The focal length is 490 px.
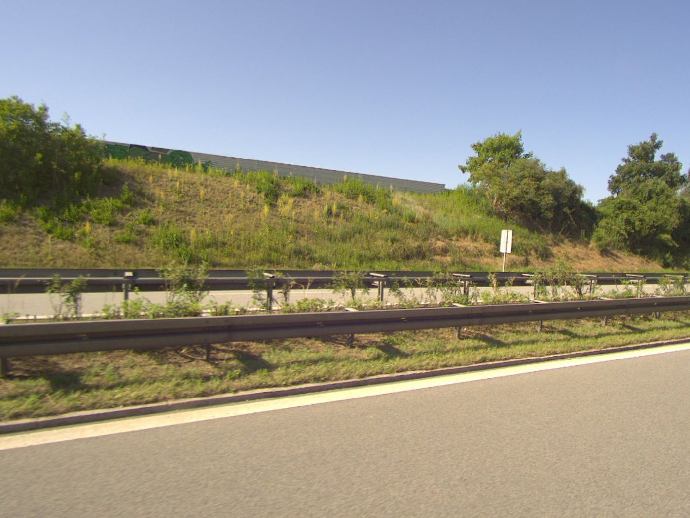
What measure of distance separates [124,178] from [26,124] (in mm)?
4611

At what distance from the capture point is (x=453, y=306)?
7.28m

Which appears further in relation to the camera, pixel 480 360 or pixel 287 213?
pixel 287 213

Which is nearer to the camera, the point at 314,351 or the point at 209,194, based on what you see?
the point at 314,351

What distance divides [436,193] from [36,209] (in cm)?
2663

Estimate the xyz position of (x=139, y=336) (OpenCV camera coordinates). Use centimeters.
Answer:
(-216, 78, 514)

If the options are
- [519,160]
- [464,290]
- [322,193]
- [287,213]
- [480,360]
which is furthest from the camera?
[519,160]

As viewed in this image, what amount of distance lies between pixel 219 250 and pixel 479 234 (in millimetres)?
18387

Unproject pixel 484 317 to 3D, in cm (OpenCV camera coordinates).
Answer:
(220, 88, 762)

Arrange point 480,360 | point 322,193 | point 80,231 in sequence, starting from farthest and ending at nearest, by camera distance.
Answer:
point 322,193
point 80,231
point 480,360

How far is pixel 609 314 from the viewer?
34.0 ft

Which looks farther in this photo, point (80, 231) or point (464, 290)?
point (80, 231)

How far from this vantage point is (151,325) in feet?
17.1

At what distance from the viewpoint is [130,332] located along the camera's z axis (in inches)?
201

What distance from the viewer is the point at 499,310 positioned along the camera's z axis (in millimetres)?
7872

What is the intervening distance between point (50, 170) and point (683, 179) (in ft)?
221

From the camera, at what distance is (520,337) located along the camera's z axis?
786cm

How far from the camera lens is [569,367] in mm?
6916

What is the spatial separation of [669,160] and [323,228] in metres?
48.5

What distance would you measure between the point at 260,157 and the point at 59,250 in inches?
572

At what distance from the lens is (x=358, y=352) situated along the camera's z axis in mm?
6509

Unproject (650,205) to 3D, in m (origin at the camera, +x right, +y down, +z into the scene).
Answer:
(31.47, -5.28, 49.61)

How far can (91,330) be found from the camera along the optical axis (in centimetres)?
495
